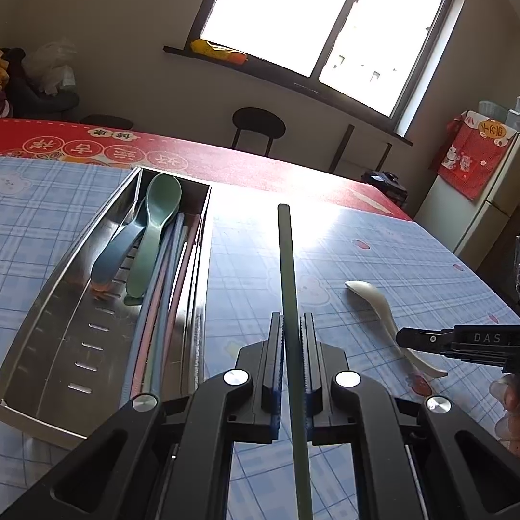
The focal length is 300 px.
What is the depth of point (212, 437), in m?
0.055
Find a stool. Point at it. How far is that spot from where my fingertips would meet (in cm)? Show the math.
Where the fingertips would meet: pixel (289, 322), depth ≈ 13.1 cm
Stool: pixel (258, 124), depth ≈ 124.7 cm
Ahead = object depth − fingertip depth = 124.7 − 13.1 = 111.6 cm
Right of the fingertips ≈ -14.2 cm
Down from the fingertips ≈ -57.3 cm
Total distance = √(ahead² + right² + down²) = √(111.6² + (-14.2)² + (-57.3)²) = 126.3 cm
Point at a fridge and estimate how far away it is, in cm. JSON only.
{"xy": [448, 215], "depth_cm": 176.8}
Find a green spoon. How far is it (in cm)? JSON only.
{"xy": [154, 233], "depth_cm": 22.7}
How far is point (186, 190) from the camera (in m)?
0.309
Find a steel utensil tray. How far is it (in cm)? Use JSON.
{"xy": [52, 338], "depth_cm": 12.3}
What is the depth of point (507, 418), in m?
0.159
